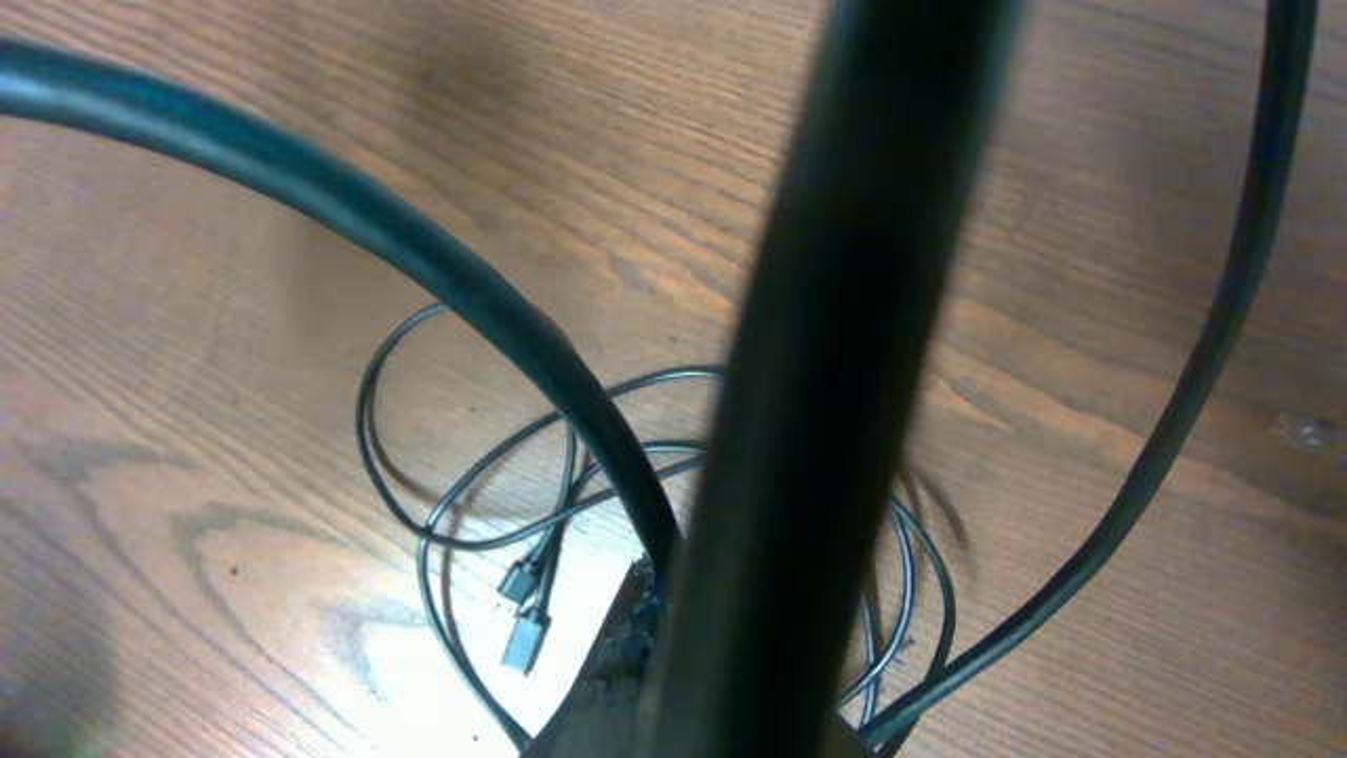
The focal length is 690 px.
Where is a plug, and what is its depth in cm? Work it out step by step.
Pixel: (531, 622)
Edges: (515, 667), (537, 608)
Apparent span = √((537 − 515)² + (667 − 608)²) = 63 px
Physical span ≈ 3.1 cm
Depth = focal length × physical span ÷ apparent span = 690 × 3.1 ÷ 63 = 34.0 cm
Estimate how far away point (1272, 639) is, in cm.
28.2
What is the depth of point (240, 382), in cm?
38.2
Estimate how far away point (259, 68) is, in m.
0.41
